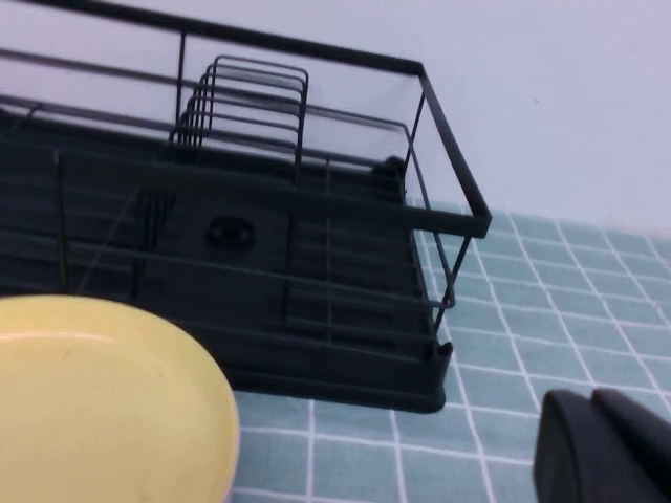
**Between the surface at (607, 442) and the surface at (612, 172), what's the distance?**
63 centimetres

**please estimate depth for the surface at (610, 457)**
9 centimetres

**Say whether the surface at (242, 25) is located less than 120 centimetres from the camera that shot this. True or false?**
True

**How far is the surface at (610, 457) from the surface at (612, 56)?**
59 centimetres

